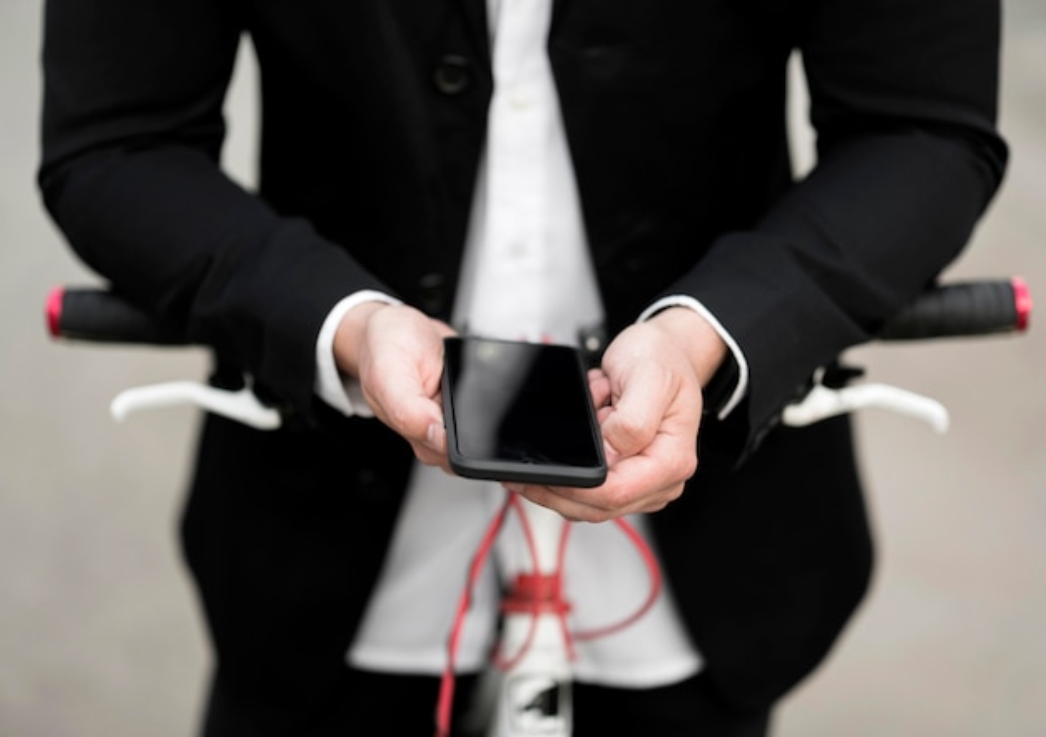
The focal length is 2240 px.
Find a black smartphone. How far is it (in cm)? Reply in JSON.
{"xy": [520, 413], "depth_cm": 118.8}
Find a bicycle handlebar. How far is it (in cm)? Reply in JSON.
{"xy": [909, 325], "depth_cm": 135.3}
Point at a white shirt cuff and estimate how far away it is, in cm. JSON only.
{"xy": [326, 365], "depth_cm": 127.9}
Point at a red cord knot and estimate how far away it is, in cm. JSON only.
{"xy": [537, 595], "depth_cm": 136.8}
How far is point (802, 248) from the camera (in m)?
1.298
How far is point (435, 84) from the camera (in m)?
1.330
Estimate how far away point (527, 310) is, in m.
1.377
